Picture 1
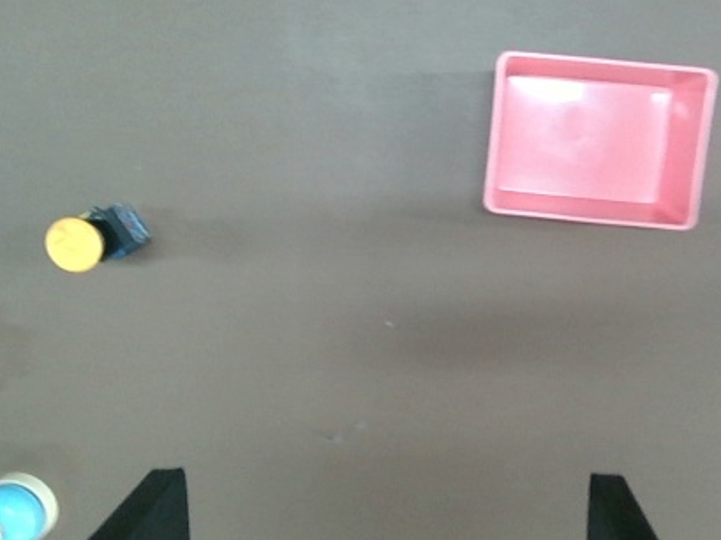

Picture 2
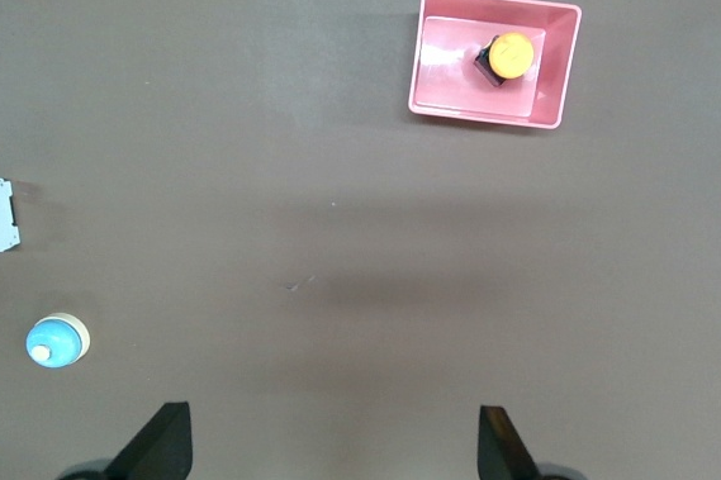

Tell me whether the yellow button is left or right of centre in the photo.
right
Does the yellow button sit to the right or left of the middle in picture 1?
left
